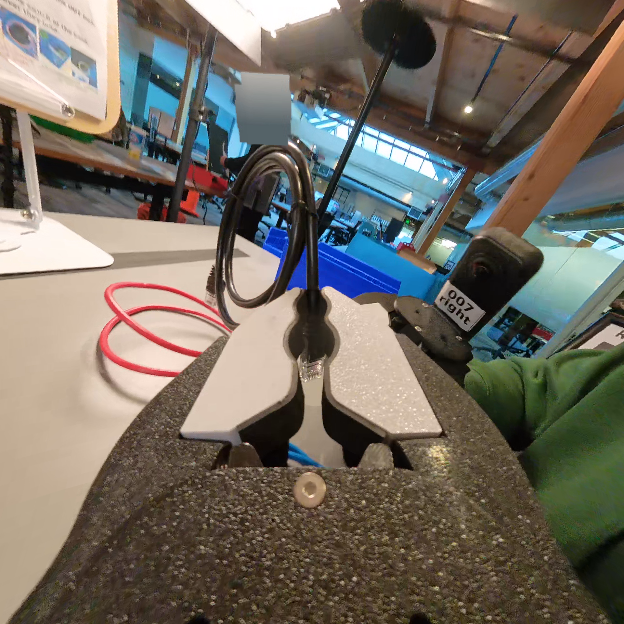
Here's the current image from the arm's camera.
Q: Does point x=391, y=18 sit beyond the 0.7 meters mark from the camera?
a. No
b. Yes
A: b
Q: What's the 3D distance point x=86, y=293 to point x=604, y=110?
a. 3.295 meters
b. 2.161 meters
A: b
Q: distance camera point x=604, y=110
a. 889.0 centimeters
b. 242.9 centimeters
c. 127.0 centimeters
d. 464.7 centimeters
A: c
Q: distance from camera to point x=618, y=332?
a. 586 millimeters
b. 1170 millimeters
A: a
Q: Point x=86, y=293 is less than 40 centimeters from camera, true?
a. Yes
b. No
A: a
